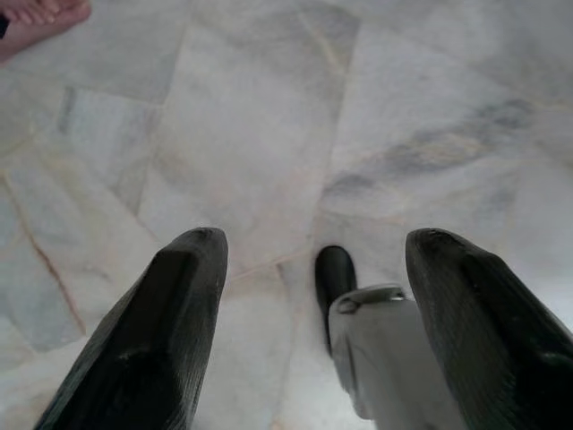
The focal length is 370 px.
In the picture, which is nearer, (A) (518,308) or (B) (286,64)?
(A) (518,308)

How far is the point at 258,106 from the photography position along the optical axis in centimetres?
67.1

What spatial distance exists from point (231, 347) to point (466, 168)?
0.523 metres

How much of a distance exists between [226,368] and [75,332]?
0.309 m

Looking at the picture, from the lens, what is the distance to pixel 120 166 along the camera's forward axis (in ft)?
2.259

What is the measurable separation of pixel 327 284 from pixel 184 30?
0.552 metres

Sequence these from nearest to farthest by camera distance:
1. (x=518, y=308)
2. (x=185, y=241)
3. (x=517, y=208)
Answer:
(x=518, y=308) → (x=185, y=241) → (x=517, y=208)

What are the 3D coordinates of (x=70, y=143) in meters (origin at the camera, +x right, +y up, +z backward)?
(-0.437, 0.133, -0.710)

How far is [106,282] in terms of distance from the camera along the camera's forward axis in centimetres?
68.4

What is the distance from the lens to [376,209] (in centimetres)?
64.0

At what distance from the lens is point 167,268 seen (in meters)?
0.070

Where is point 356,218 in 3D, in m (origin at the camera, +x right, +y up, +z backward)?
(0.117, -0.012, -0.642)

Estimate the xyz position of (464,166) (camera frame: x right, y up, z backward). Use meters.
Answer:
(0.305, 0.079, -0.632)

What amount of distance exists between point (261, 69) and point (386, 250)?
1.326 ft

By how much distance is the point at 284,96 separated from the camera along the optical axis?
2.192 feet

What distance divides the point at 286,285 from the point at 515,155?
460 mm

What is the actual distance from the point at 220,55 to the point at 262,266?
405 millimetres

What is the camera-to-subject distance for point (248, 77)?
0.677 m

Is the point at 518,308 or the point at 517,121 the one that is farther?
the point at 517,121

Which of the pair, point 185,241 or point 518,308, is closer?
point 518,308

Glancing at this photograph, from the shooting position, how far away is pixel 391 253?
634 mm

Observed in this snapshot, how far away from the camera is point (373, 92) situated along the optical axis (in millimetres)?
656

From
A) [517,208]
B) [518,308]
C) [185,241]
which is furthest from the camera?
[517,208]
